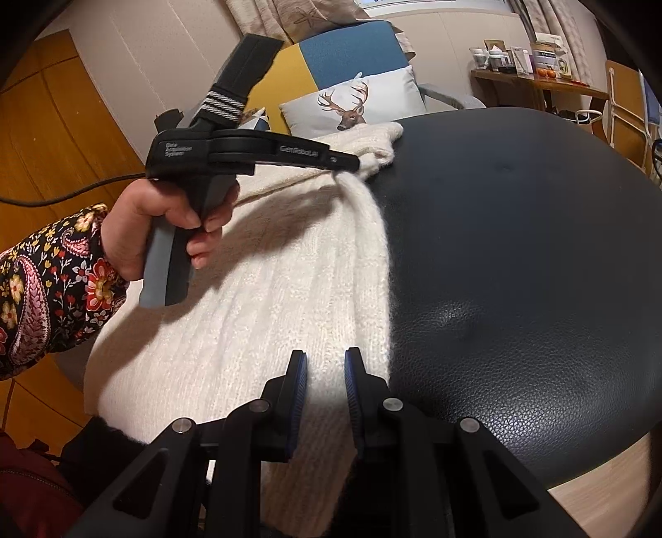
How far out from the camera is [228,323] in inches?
6.69

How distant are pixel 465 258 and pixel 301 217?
0.506 feet

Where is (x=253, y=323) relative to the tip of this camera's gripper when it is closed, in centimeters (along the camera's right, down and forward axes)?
(-4.8, -1.5, 3.1)

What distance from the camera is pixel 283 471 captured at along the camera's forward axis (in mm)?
92

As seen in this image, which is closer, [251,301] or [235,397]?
[235,397]

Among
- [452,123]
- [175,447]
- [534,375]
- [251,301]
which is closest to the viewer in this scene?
[175,447]

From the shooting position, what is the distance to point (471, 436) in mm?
58

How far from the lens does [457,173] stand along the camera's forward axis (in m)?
0.197

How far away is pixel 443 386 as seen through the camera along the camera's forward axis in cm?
9.5

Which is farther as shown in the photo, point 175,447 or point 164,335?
point 164,335

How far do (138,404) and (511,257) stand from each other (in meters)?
0.282

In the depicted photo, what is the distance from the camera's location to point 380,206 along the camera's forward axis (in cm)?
20.5

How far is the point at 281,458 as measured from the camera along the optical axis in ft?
0.215

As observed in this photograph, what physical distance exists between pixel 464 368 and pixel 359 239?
111mm

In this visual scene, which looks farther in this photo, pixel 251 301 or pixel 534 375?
pixel 251 301

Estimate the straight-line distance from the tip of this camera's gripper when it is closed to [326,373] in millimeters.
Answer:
11

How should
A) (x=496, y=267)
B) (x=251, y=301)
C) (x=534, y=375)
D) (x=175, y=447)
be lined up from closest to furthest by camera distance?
(x=175, y=447) < (x=534, y=375) < (x=496, y=267) < (x=251, y=301)

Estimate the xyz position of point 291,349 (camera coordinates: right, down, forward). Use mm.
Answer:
(-19, 33, 135)

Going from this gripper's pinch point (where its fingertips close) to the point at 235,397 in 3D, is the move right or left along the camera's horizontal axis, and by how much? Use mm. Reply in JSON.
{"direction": "left", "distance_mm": 50}

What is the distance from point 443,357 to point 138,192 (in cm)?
19.6

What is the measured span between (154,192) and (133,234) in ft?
0.123

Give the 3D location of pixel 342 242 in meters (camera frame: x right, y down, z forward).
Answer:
(0.012, -0.034, 0.183)

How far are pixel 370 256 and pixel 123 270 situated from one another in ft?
0.594

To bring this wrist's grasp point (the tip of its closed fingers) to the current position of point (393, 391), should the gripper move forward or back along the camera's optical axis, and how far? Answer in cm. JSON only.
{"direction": "back", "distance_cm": 2.6}

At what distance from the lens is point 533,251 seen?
0.113m

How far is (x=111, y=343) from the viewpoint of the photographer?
0.221 m

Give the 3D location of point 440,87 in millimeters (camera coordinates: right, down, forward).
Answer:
(393, -696, 600)
